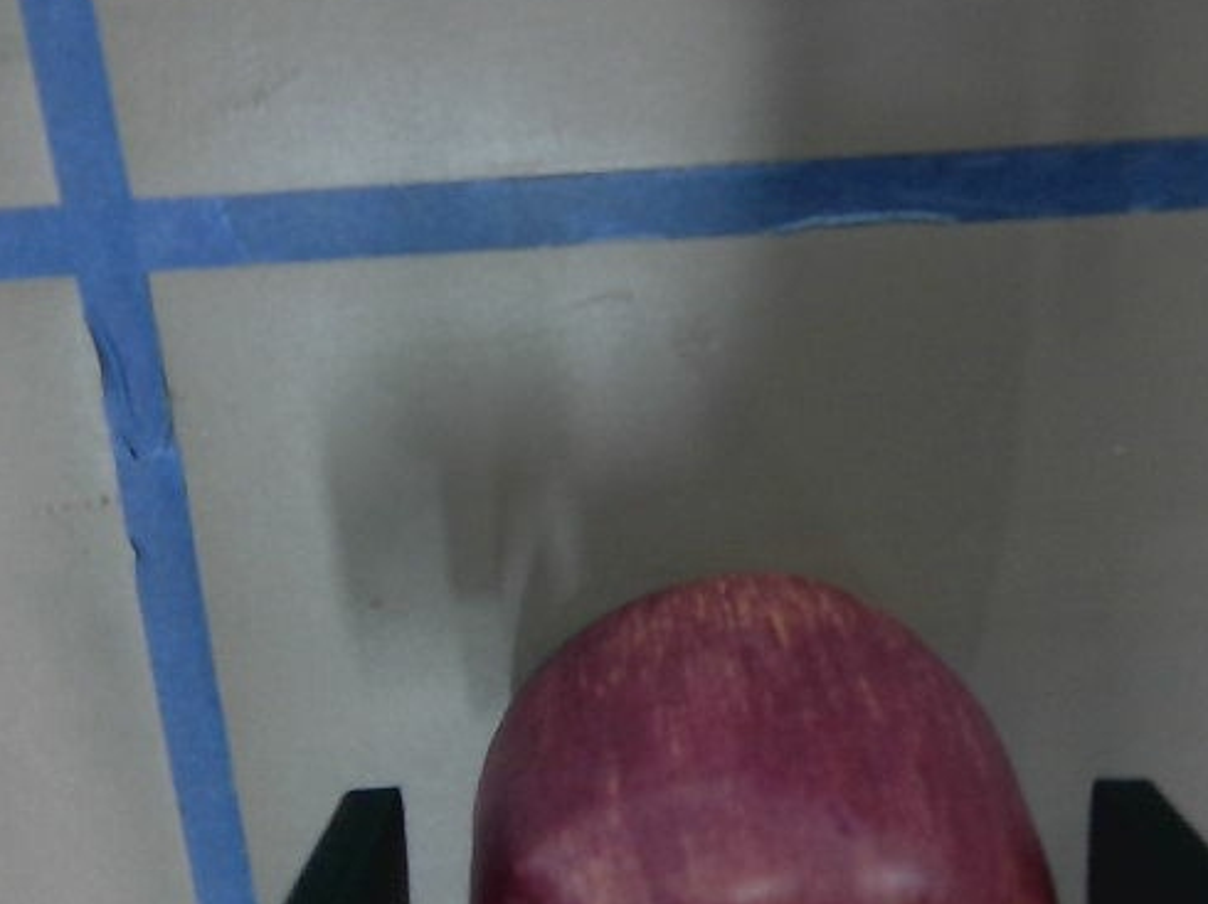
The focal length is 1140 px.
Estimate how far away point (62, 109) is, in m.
0.154
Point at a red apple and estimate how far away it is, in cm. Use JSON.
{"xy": [740, 789], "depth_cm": 12.4}
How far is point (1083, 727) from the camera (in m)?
0.180
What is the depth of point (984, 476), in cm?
16.9
